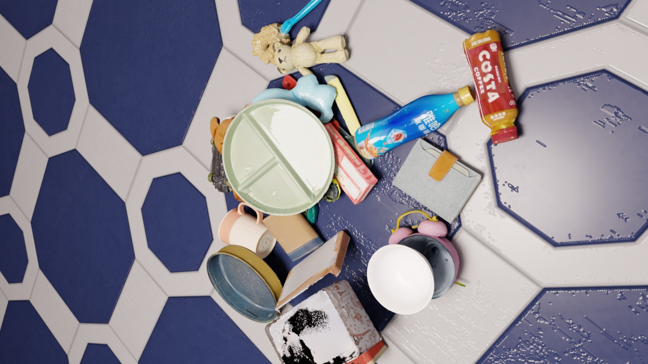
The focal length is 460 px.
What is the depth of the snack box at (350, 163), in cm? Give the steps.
Edges: (324, 124), (374, 186)
Real size ≈ 15.4 cm
Size in pixels = √((374 - 324)² + (186 - 124)²) = 80 px
Depth = focal length × real size / size in pixels = 460 × 15.4 / 80 = 88.5 cm
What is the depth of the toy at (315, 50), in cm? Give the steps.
Edges: (273, 63), (345, 39)
Real size ≈ 14.8 cm
Size in pixels = √((345 - 273)² + (63 - 39)²) = 76 px
Depth = focal length × real size / size in pixels = 460 × 14.8 / 76 = 89.6 cm
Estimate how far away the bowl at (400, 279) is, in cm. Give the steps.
Edges: (400, 244), (400, 314)
Real size ≈ 11.8 cm
Size in pixels = 314 - 244 = 70 px
Depth = focal length × real size / size in pixels = 460 × 11.8 / 70 = 77.5 cm
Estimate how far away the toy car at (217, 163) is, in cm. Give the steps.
Edges: (211, 139), (226, 193)
Real size ≈ 13.1 cm
Size in pixels = √((226 - 211)² + (193 - 139)²) = 56 px
Depth = focal length × real size / size in pixels = 460 × 13.1 / 56 = 107.6 cm
